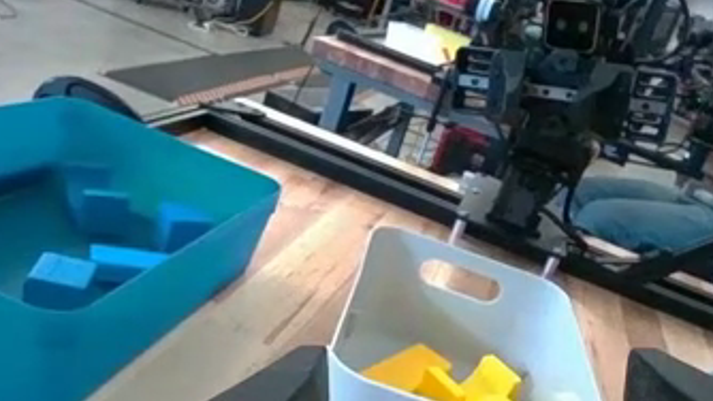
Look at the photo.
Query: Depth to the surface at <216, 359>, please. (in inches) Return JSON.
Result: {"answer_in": 16.0}
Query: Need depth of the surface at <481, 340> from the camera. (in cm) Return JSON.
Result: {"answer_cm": 47.4}
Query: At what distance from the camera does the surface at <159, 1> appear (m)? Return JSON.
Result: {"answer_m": 4.911}
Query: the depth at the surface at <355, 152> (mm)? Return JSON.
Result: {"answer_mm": 856}
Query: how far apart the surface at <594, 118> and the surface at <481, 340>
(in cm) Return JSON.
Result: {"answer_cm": 23.7}
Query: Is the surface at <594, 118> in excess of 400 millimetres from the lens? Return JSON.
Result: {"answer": true}
